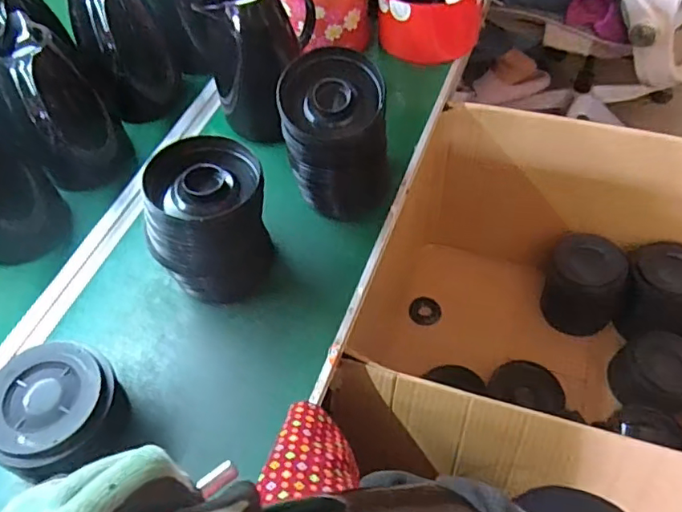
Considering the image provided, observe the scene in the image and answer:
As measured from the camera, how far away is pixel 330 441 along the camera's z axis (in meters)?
0.509

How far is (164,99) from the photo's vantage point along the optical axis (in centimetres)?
90.1

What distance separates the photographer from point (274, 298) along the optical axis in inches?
26.63

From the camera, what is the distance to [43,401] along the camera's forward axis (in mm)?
517

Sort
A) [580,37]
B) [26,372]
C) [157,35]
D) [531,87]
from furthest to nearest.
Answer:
[531,87] → [580,37] → [157,35] → [26,372]

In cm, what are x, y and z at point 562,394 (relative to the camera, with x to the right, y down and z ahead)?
(37.8, 23.7, 93.4)

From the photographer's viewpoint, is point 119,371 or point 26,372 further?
point 119,371

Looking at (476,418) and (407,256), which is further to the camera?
(407,256)

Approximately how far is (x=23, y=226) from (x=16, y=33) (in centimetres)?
24.5

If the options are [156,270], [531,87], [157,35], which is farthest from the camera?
[531,87]

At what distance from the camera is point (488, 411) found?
1.983ft

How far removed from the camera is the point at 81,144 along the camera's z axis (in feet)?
2.510

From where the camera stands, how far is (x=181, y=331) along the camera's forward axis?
0.648m

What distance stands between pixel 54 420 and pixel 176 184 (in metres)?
0.257

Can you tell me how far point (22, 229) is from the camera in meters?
0.730

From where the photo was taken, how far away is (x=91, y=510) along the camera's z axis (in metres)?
0.193

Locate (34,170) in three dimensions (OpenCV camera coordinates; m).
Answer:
(-0.409, -0.114, 0.729)

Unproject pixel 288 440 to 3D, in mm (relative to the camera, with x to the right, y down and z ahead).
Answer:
(-47, 165, 490)

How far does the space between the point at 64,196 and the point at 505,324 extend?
792 millimetres

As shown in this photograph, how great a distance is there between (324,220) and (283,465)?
0.362 meters

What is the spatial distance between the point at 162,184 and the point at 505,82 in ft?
5.032

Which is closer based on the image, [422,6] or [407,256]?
[422,6]

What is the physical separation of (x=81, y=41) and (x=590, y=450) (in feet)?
2.744
